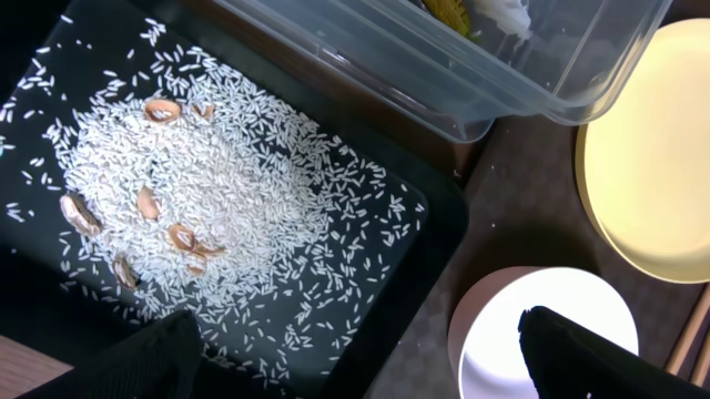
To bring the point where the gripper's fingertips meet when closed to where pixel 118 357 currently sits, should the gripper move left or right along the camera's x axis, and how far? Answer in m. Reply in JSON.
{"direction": "left", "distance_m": 0.044}

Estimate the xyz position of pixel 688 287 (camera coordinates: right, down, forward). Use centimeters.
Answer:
(26.2, 6.9, 28.3)

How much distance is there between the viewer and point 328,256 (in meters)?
0.237

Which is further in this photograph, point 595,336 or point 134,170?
point 134,170

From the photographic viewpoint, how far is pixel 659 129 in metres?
0.265

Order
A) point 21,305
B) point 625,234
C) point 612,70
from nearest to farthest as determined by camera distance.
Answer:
1. point 612,70
2. point 21,305
3. point 625,234

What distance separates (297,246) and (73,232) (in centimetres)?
13.3

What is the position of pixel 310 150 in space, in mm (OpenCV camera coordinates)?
(-30, -32, 230)

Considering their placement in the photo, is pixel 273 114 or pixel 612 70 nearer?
pixel 612 70

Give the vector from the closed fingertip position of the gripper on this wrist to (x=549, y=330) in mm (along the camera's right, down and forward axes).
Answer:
(46, -3, -12)

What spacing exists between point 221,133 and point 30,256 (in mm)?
133

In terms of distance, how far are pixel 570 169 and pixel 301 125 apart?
19.5 cm

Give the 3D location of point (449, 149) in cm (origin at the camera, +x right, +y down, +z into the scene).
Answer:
(6.2, -3.5, 24.4)

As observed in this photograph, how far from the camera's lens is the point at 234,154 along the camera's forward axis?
0.732 feet

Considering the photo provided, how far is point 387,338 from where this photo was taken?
0.228m

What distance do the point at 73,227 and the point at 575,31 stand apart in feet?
1.027

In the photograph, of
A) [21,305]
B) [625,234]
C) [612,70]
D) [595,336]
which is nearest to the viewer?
[595,336]

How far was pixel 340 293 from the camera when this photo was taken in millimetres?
240

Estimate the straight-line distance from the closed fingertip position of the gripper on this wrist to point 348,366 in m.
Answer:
0.163

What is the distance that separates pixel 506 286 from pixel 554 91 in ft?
0.373

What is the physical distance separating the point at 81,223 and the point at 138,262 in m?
0.039

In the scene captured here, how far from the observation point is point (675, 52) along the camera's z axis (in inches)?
10.21

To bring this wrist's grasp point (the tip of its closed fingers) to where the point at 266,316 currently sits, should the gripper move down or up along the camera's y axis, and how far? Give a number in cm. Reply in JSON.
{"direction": "down", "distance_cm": 4.2}

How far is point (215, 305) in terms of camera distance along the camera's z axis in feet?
0.750

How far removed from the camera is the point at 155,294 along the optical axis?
8.77 inches

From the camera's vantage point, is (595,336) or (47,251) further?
(47,251)

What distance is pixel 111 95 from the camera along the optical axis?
0.691 ft
